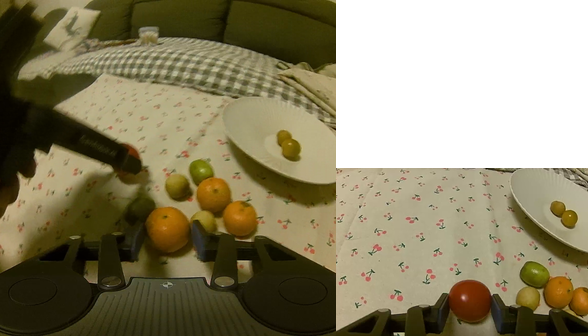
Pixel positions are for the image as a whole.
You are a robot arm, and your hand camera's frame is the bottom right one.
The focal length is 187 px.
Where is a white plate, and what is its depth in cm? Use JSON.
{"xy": [533, 193], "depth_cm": 30.6}
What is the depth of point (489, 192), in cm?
30.5
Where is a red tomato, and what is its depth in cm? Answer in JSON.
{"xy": [469, 300], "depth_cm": 14.4}
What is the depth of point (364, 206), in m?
0.244
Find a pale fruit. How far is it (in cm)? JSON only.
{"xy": [527, 298], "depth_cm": 18.3}
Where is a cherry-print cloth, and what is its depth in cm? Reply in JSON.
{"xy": [373, 225], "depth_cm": 22.7}
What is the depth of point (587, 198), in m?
0.318
